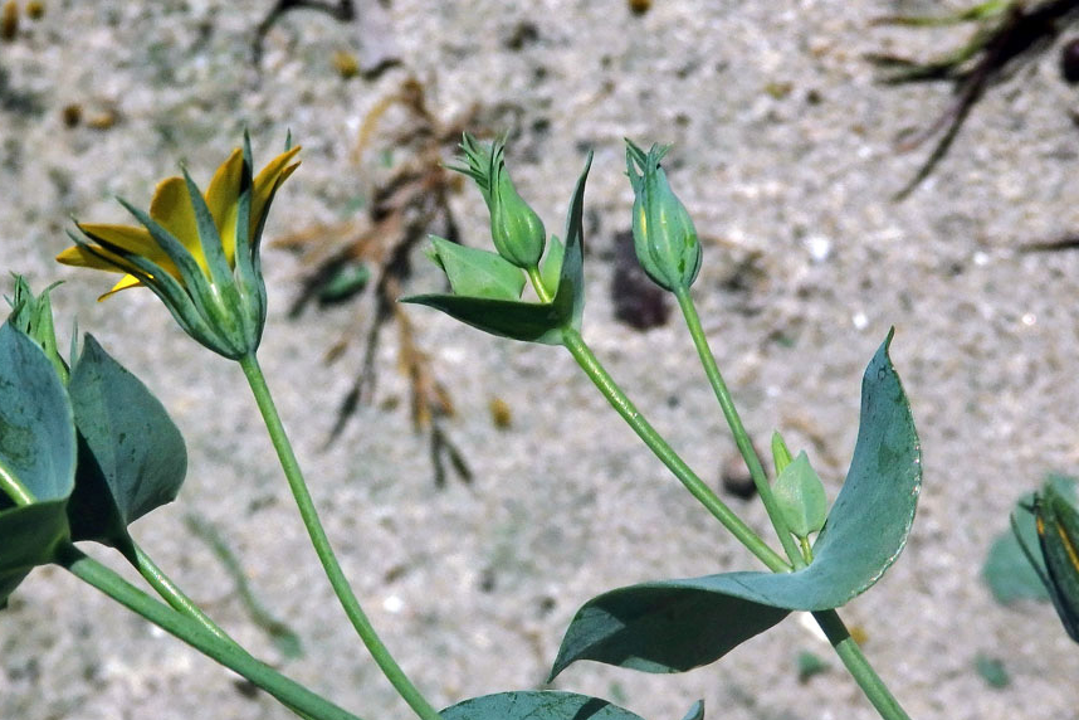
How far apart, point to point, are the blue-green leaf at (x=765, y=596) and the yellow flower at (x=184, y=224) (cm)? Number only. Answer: 6.0
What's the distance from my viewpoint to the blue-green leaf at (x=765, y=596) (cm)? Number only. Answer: 15.5
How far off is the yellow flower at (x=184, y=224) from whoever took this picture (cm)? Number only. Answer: 17.3
